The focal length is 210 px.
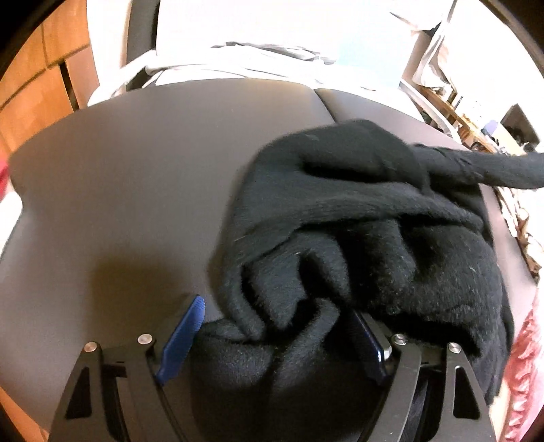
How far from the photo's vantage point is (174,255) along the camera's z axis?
14.8cm

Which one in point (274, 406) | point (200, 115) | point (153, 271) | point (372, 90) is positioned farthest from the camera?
point (372, 90)

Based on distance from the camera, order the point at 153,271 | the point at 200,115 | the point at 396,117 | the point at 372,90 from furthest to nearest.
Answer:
the point at 372,90 > the point at 396,117 > the point at 200,115 > the point at 153,271

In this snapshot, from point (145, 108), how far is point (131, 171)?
155 mm

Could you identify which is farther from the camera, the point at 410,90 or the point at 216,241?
the point at 410,90

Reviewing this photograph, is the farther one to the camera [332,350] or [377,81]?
[377,81]

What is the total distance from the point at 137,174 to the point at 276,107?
0.21 meters

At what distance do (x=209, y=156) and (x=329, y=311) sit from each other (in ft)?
0.60

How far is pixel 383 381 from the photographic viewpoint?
0.181 ft

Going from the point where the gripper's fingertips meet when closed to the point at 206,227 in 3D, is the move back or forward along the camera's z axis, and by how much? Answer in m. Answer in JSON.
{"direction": "forward", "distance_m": 0.032}

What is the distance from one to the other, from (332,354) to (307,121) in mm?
277

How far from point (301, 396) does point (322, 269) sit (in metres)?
0.08

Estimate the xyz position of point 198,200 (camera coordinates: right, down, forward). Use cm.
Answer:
(-6.3, -3.2, 17.3)

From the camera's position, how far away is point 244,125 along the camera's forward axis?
0.23m

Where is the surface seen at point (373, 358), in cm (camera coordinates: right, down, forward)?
(4.2, 5.0, 6.8)

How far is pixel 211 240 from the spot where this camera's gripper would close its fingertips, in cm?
6.2

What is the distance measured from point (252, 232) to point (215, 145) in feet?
0.48

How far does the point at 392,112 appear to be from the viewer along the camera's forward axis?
351mm

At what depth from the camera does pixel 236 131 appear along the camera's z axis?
22.6 cm

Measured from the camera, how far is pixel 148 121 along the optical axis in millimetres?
225

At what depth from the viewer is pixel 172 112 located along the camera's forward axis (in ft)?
0.78

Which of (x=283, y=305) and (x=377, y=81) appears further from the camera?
(x=377, y=81)

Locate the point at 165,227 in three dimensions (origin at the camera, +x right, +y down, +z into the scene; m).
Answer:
(-0.087, -0.008, 0.157)

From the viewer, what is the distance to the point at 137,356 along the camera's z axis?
0.06 meters

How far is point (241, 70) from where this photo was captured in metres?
0.49

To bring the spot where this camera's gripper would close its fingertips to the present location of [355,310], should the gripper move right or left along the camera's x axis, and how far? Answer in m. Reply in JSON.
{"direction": "right", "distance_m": 0.045}

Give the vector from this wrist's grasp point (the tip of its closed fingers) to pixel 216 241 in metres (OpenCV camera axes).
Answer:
(-0.042, -0.032, 0.027)
